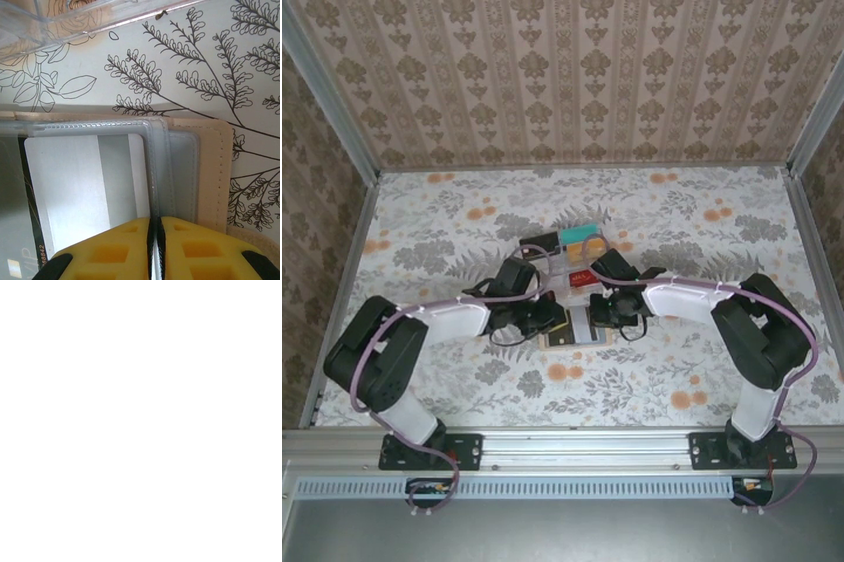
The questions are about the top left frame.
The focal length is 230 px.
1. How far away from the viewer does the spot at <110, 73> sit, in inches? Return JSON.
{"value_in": 3.7}
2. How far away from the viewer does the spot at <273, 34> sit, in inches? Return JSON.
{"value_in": 2.7}
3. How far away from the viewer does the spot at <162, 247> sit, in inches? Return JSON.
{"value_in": 3.4}
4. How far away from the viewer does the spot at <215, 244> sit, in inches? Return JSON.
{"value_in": 2.7}
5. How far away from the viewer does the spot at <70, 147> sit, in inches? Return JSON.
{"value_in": 4.0}
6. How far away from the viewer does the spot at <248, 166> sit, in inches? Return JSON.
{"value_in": 3.1}
